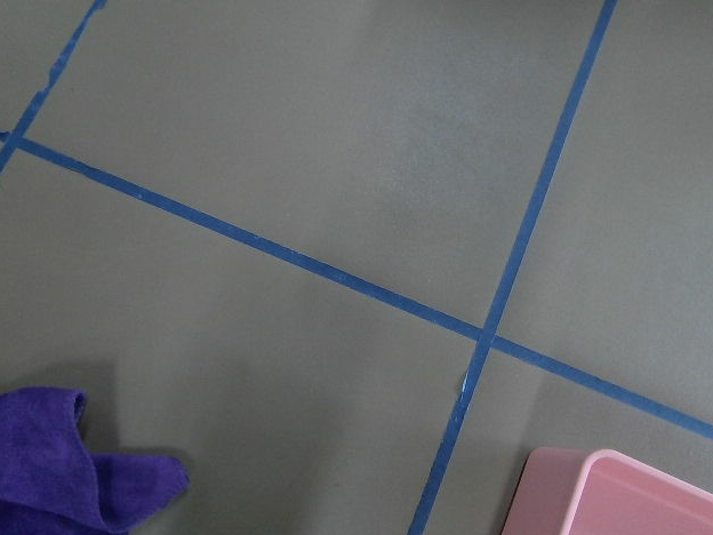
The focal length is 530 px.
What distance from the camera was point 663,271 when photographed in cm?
41.8

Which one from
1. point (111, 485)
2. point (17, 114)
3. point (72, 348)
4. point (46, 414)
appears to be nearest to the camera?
point (46, 414)

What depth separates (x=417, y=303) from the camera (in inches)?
15.98

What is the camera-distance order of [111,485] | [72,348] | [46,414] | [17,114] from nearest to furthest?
[46,414] < [111,485] < [72,348] < [17,114]

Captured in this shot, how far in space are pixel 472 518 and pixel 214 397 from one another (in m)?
0.20

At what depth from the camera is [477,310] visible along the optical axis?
40.7 centimetres

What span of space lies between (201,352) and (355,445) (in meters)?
0.13

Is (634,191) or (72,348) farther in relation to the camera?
(634,191)

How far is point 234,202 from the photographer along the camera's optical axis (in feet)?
1.36

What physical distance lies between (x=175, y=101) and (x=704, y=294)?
17.75 inches

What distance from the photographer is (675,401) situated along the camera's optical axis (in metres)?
0.40

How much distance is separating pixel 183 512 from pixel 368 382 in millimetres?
157

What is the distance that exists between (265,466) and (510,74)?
1.211ft

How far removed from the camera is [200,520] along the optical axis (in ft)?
1.21

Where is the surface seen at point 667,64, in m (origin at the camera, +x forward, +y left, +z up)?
(0.455, -0.270, 0.176)

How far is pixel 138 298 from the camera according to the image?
1.305ft

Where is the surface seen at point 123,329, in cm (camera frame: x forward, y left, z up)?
(39.3, 17.3, -4.6)

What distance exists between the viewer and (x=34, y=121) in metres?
0.42

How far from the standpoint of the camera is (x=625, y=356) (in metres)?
0.40

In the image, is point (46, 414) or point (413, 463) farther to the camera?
point (413, 463)

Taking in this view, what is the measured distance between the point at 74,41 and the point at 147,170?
133 millimetres

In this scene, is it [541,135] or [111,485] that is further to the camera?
[541,135]

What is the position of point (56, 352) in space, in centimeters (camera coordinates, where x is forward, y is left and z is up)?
(38.8, 22.0, -6.2)
